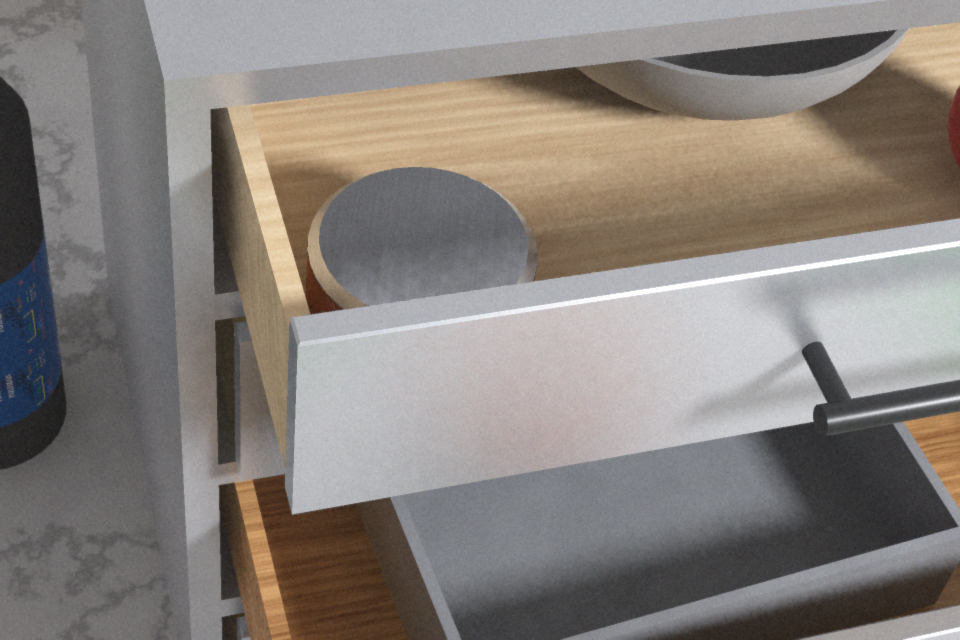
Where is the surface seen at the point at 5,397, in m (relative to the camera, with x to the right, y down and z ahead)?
(-0.264, 0.043, 0.961)

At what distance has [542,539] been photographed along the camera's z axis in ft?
2.808

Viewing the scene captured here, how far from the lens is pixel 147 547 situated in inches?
38.69

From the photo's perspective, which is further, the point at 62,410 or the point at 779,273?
the point at 62,410

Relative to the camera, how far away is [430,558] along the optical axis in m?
0.842

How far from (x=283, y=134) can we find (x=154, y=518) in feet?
1.150

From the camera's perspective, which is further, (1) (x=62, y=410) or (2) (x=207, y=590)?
(1) (x=62, y=410)

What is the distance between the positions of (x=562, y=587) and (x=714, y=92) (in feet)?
0.904

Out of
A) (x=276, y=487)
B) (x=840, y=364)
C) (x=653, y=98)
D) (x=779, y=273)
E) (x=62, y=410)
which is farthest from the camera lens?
(x=62, y=410)

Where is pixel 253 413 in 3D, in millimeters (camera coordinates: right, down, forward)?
(-92, 38, 699)

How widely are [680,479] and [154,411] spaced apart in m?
0.269

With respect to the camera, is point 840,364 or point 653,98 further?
point 653,98

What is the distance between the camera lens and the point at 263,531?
76.0cm

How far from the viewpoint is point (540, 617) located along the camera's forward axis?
2.712 ft

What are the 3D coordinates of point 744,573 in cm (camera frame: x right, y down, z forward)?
(13.1, 12.6, 85.5)

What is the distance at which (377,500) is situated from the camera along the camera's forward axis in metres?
0.815

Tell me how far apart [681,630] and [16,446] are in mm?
427

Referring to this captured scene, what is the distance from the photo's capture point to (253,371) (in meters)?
0.678

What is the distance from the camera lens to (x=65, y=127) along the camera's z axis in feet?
3.925

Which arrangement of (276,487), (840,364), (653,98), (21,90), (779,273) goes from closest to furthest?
(779,273) → (840,364) → (653,98) → (276,487) → (21,90)

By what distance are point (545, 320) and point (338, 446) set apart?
8.2 cm

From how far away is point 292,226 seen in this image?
0.679 meters

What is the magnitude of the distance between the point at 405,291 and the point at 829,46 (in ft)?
0.853
